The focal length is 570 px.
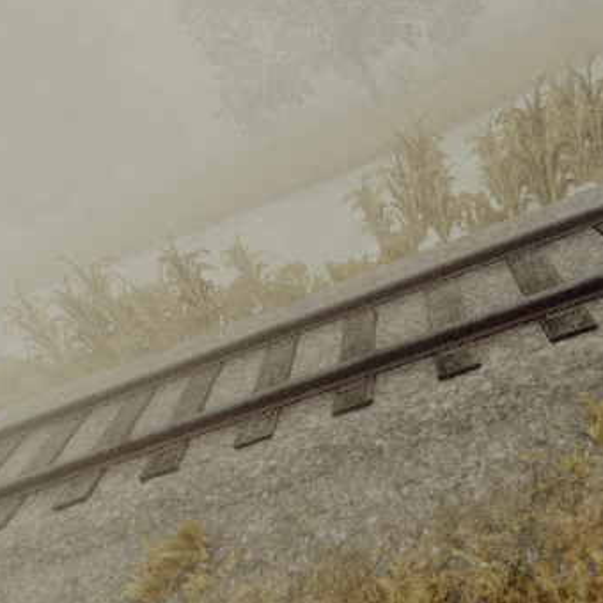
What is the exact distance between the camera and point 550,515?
323 cm

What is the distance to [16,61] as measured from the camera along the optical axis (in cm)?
2737

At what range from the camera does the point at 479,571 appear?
323 cm

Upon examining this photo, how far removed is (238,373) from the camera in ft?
22.3

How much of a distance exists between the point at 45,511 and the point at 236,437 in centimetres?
214

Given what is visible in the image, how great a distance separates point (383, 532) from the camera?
3.70 m

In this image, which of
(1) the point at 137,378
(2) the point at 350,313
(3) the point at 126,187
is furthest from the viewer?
(3) the point at 126,187

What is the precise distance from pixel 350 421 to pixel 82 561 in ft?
8.67

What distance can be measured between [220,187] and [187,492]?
21.2 metres

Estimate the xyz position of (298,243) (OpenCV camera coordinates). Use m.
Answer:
(0.04, -1.33, 14.61)

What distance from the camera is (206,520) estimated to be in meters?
4.76

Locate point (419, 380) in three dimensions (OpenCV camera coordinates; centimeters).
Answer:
(105, 70, 487)

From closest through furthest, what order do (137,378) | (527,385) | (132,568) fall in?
(527,385), (132,568), (137,378)

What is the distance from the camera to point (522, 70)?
65.0 feet

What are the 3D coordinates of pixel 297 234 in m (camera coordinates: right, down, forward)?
(0.00, -1.62, 15.41)

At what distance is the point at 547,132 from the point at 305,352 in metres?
4.92

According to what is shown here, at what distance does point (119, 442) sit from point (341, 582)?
3172mm

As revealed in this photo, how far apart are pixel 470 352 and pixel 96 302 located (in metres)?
7.61

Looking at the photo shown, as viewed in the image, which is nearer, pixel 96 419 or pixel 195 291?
pixel 96 419

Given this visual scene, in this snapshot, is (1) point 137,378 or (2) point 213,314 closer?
(1) point 137,378

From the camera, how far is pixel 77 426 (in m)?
7.48

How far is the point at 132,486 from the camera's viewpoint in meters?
5.53

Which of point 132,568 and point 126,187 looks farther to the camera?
point 126,187
